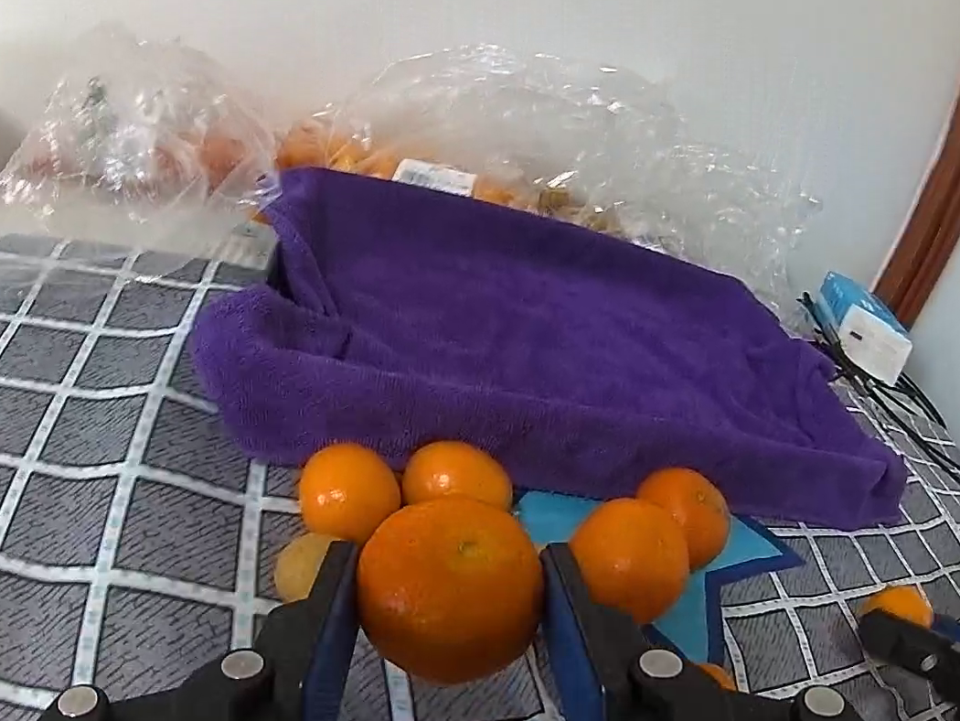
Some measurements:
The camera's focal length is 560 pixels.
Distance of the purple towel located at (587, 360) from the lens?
288 mm
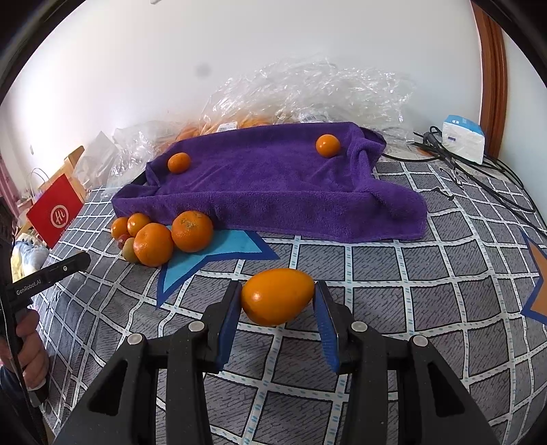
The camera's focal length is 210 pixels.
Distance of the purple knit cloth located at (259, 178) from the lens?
253 mm
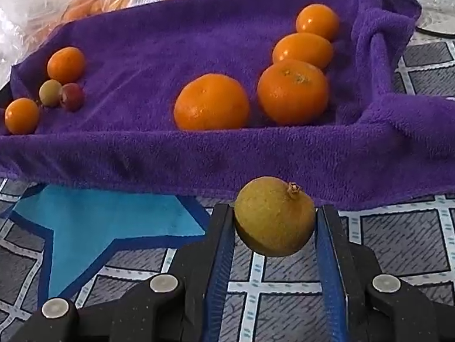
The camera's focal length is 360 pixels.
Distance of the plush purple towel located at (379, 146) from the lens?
151 mm
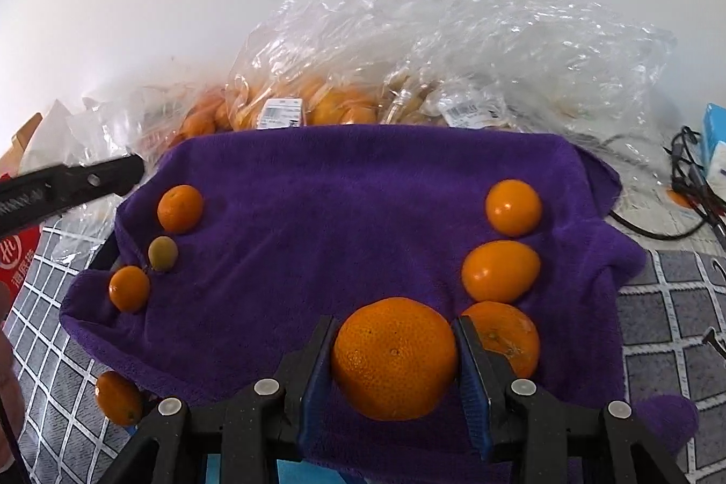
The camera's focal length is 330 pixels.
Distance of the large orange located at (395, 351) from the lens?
91 mm
